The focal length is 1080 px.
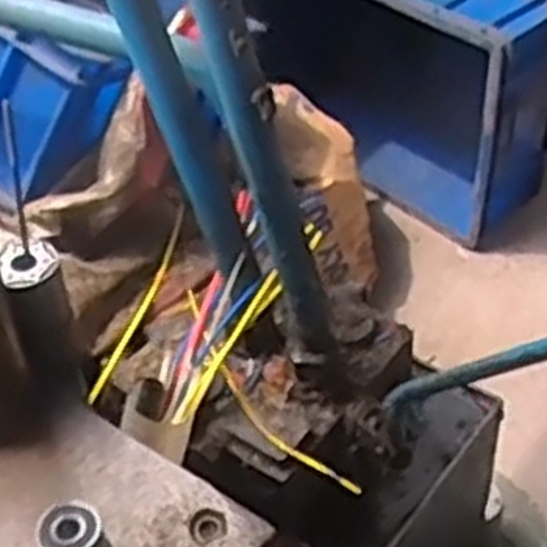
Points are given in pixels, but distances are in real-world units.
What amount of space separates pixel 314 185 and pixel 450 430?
0.399 m

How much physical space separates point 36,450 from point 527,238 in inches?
37.88

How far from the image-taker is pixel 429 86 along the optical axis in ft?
4.331

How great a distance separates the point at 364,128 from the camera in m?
1.479

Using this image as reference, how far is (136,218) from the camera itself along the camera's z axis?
0.854m

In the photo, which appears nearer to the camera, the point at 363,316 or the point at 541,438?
the point at 363,316

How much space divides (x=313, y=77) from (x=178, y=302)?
29.35 inches

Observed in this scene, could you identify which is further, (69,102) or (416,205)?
(416,205)

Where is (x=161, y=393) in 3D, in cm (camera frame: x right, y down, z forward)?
(-7.3, 7.8, 70.7)

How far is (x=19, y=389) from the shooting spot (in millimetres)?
600

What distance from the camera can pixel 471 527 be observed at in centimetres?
94.3

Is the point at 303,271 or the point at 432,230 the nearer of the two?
the point at 303,271

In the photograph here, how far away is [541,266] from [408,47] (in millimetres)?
311

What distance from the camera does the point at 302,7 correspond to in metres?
1.389

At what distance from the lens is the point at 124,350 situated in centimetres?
77.4

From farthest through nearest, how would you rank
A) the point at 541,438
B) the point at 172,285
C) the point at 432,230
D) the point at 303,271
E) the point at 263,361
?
the point at 432,230
the point at 541,438
the point at 172,285
the point at 263,361
the point at 303,271

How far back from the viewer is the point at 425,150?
1427mm

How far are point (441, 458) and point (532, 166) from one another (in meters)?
0.655

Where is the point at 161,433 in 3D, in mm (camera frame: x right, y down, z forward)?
(-71, 103, 694)

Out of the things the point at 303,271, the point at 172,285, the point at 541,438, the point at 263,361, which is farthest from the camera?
the point at 541,438

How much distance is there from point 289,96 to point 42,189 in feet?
1.573

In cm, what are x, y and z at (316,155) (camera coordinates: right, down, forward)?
(4.8, -13.0, 119.0)

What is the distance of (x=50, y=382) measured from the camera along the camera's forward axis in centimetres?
61.6
